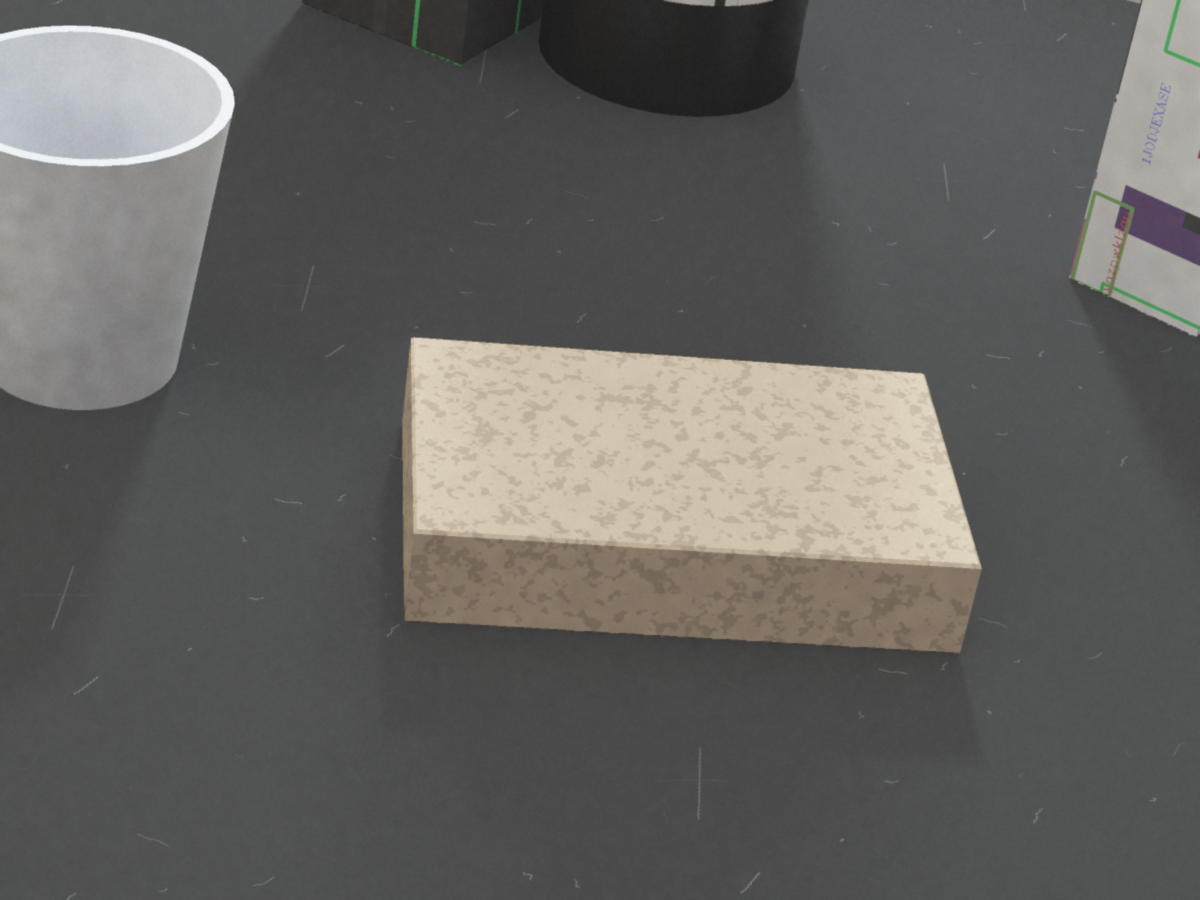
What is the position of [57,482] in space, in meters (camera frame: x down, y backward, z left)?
(0.008, -0.685, 0.136)

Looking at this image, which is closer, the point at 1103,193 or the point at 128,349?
the point at 128,349

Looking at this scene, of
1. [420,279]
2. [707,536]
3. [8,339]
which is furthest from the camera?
[420,279]

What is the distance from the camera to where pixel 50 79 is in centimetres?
71.9

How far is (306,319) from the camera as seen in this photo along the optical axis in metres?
0.76

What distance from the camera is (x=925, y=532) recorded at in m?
0.67

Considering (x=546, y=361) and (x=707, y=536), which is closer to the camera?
(x=707, y=536)

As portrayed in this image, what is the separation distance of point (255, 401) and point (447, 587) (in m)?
0.10

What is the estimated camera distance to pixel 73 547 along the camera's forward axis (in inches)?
26.14

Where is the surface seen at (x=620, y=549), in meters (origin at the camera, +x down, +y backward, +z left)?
(0.024, -0.647, -0.005)

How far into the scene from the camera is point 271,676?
633 mm

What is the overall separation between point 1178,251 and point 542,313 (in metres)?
0.19

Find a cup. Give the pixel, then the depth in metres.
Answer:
(101, 220), 0.671 metres

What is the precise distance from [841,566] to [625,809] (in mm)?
86

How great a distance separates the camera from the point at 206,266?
778 mm

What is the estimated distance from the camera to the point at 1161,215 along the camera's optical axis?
806 mm

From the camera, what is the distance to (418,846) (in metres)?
0.59

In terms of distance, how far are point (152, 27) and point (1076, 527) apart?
0.36 m
